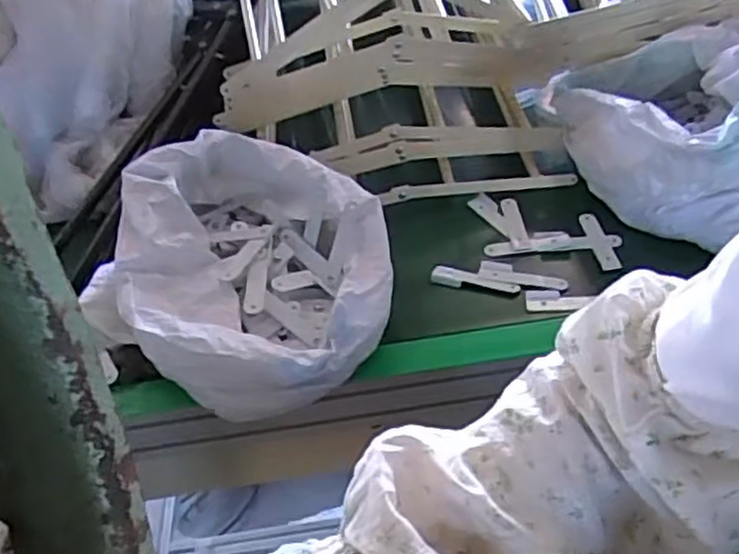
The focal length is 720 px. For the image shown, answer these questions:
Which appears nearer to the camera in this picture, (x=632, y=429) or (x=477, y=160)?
(x=632, y=429)

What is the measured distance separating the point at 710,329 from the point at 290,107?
0.741 meters

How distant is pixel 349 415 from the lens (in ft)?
2.499

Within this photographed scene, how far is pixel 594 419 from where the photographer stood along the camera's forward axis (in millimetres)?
366

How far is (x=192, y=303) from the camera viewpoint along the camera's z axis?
0.721 m

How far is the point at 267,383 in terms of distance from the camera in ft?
2.256

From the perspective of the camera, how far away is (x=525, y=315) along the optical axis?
749 mm

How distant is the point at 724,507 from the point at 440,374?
405 mm

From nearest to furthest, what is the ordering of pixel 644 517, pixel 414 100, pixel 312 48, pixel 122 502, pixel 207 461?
pixel 122 502
pixel 644 517
pixel 207 461
pixel 312 48
pixel 414 100

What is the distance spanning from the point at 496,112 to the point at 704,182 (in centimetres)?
37.6

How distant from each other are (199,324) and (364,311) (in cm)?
15.8

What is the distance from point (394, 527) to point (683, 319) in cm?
16.1

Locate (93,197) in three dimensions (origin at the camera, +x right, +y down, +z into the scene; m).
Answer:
(-0.366, -0.106, 0.975)

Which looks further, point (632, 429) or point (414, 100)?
point (414, 100)

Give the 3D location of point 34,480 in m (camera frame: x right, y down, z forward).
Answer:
(-0.085, 0.052, 0.188)

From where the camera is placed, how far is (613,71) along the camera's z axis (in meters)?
0.885

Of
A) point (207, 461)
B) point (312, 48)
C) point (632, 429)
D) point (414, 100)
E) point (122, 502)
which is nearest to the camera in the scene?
point (122, 502)

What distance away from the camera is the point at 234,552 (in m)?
1.374

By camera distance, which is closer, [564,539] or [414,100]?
[564,539]

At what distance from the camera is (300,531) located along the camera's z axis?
1385 millimetres

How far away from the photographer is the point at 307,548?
1.322 m

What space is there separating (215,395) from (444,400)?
236 mm

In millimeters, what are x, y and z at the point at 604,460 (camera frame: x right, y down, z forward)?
(122, 95, 369)
